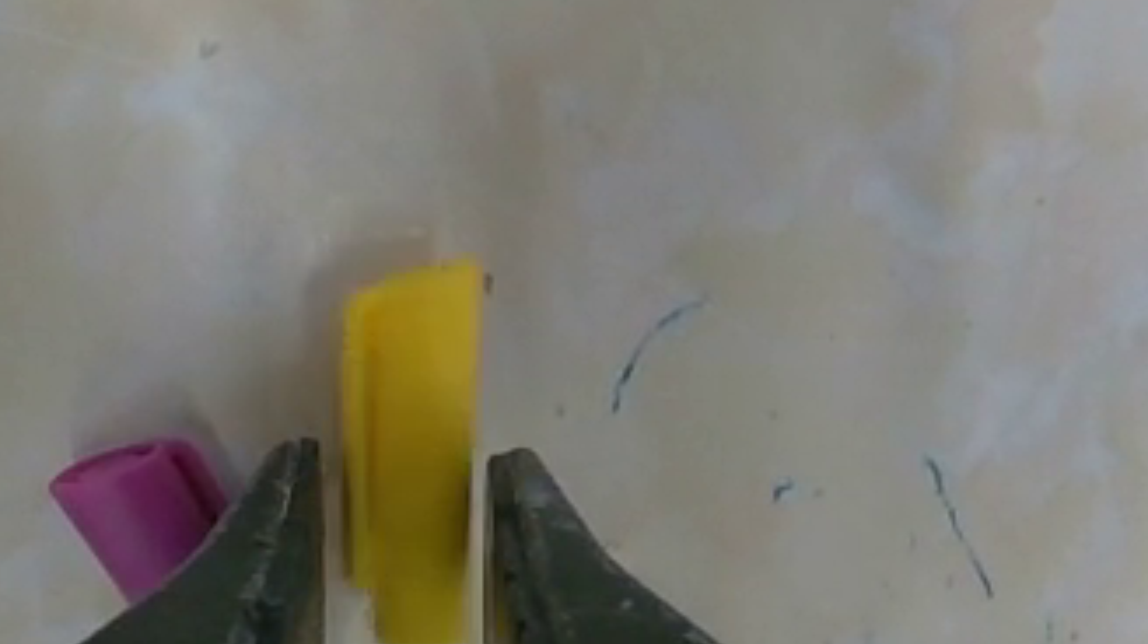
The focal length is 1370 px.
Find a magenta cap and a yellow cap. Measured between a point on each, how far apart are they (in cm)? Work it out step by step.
Magenta cap: at (148, 502), depth ≈ 14.0 cm
Yellow cap: at (411, 327), depth ≈ 14.0 cm
Difference across the image ≈ 3.2 cm
Depth difference = 14.0 - 14.0 = 0.0 cm
Distance = √(difference across the image² + depth difference²) = √(3.2² + 0.0²) = 3.2 cm
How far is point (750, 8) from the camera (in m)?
0.162
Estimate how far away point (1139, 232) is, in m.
0.186
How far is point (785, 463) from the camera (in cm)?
17.4
